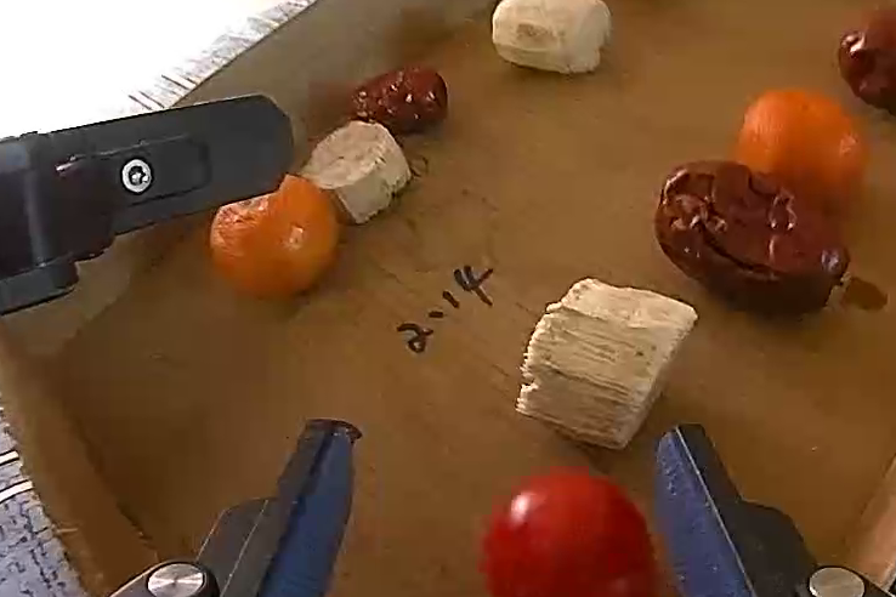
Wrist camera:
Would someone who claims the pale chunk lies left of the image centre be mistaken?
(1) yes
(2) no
1
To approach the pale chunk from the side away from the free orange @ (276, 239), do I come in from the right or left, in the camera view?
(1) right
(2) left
1
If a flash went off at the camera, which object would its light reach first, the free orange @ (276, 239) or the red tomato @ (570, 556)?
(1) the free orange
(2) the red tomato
2
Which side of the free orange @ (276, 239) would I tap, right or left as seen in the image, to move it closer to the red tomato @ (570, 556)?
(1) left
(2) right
1
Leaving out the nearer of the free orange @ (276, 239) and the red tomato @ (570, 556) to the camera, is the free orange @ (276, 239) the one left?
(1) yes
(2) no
1
